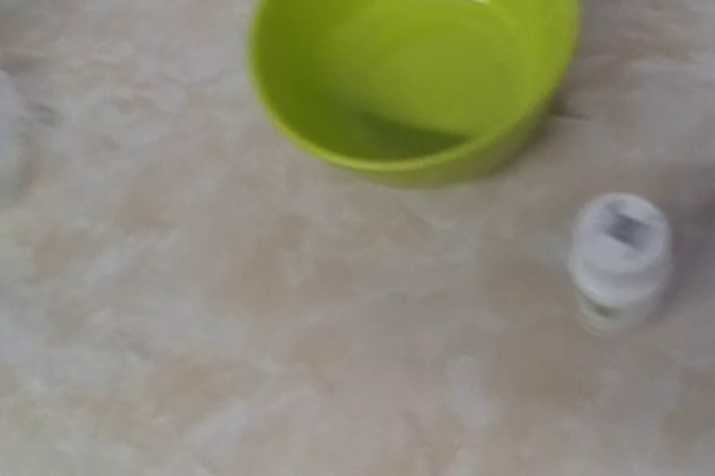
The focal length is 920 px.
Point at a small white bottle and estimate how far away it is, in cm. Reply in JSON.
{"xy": [620, 250], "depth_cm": 25.3}
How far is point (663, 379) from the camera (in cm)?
28.4
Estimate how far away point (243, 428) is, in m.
0.304
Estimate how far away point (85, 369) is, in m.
0.326
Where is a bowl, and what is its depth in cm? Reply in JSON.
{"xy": [415, 29], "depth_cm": 34.6}
